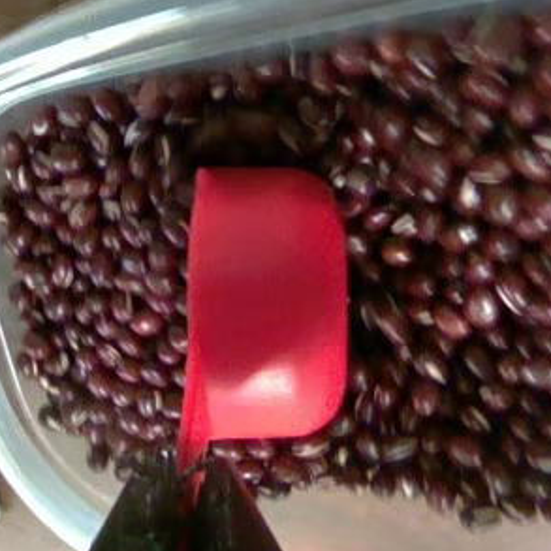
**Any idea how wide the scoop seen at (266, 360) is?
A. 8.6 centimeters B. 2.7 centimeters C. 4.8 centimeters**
B

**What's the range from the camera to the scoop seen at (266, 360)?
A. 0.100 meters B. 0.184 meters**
A

